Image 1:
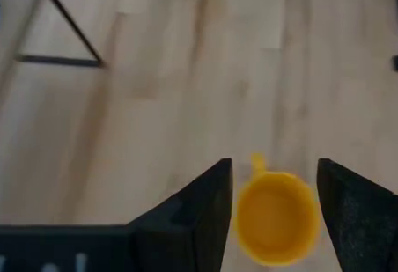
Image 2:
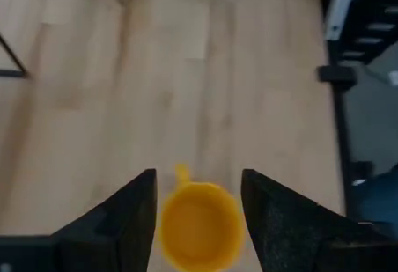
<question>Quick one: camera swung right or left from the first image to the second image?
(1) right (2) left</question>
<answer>1</answer>
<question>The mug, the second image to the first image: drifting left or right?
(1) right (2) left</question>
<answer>1</answer>
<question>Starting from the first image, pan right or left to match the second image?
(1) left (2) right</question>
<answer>2</answer>
